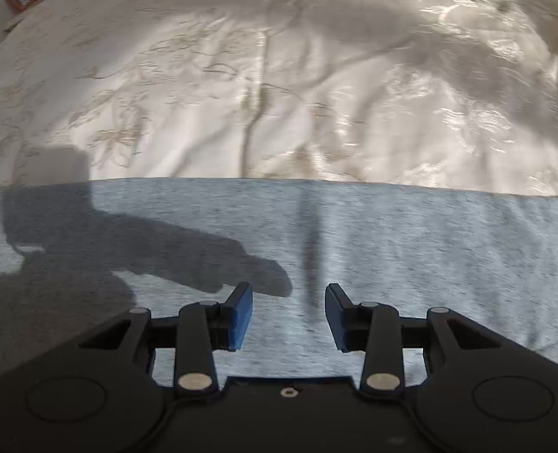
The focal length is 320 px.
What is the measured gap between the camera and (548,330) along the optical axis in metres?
0.159

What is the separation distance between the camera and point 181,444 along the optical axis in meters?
0.042

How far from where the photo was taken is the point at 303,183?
23.4 cm

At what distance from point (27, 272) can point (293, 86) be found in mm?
301

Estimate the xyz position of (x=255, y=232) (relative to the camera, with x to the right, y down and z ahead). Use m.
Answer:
(-0.016, 0.004, 0.218)

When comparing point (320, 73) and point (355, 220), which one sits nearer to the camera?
point (355, 220)

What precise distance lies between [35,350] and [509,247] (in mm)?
374

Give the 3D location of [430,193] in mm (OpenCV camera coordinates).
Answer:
(115, -25, 224)

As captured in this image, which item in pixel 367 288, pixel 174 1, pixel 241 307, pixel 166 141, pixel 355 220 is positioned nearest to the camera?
pixel 241 307

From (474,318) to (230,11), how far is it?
18.10 inches

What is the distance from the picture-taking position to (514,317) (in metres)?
0.170

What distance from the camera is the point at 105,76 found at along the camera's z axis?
32.9 centimetres

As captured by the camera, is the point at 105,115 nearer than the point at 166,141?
No

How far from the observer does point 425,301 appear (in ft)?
0.614

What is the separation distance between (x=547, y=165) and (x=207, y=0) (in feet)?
1.717

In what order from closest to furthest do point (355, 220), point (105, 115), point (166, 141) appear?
point (355, 220)
point (166, 141)
point (105, 115)

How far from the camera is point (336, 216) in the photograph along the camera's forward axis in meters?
0.220

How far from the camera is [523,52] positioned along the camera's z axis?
29.0cm

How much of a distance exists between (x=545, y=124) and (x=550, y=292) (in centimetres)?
19.4

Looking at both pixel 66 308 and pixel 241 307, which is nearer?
pixel 241 307

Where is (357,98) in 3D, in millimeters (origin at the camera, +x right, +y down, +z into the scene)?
(71, -116, 269)

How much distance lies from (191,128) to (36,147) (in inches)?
8.18

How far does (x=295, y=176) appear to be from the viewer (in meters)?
0.238
